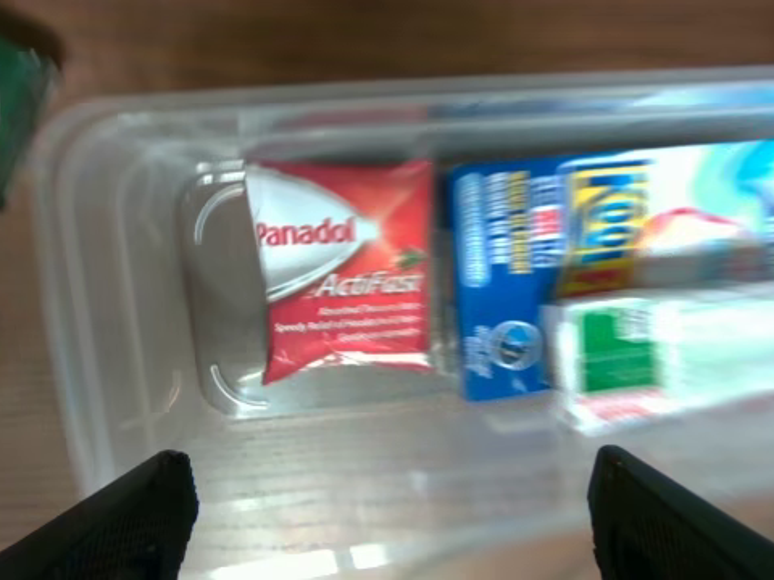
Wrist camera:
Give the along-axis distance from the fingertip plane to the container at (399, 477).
12.1 cm more.
